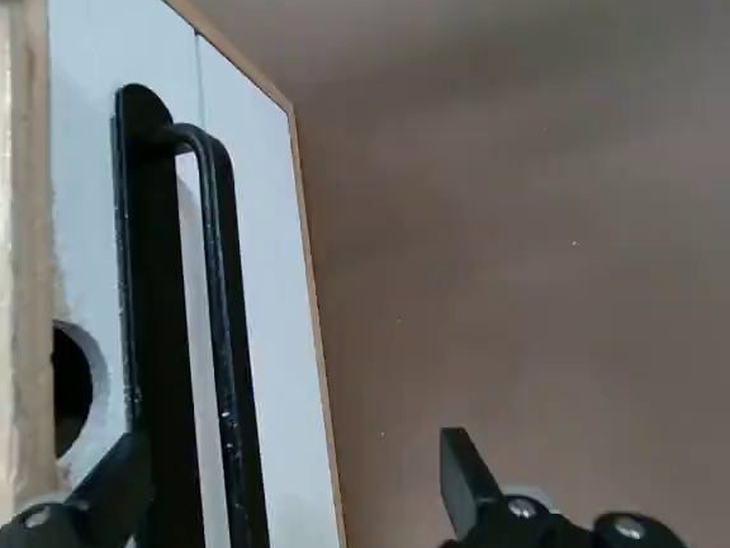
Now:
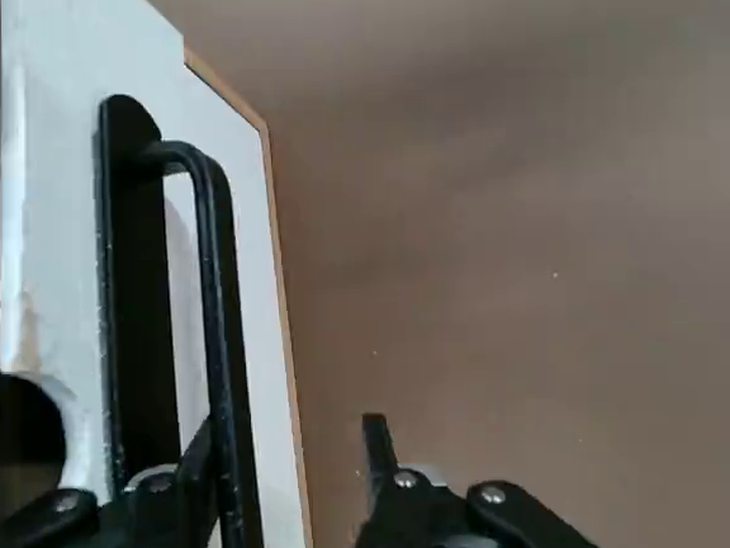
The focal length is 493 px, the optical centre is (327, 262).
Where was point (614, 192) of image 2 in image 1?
[632, 163]
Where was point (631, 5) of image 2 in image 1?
out of view
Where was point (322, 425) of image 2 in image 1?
[348, 392]
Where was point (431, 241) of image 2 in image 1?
[452, 215]
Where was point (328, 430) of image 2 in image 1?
[354, 396]
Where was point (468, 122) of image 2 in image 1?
[488, 100]
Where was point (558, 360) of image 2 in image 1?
[576, 328]
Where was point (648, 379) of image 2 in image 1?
[665, 345]
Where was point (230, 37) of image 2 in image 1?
[257, 26]
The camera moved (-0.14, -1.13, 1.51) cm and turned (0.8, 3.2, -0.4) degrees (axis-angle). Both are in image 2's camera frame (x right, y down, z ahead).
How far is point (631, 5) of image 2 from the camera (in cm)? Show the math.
Same point in image 1: out of view, so can't triangulate
Depth ≈ 27.1 cm
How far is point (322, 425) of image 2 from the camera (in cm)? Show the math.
Same point in image 1: (348, 392)
Lens distortion: small
Corrected for the turn = (348, 392) rotated by (-0.8, -3.2, 0.4) degrees = (320, 399)
Parallax in y = 399 − 425 = -26 px
Pixels from centre = 399 − 262 = 137 px
Depth = (focal length × move down − pixels from centre × move ahead) / parallax = (493 × (-1.13) − 137 × 1.51) / (-26) = (-557.09 − 206.87) / (-26) = -763.96 / (-26) = 29.4 cm
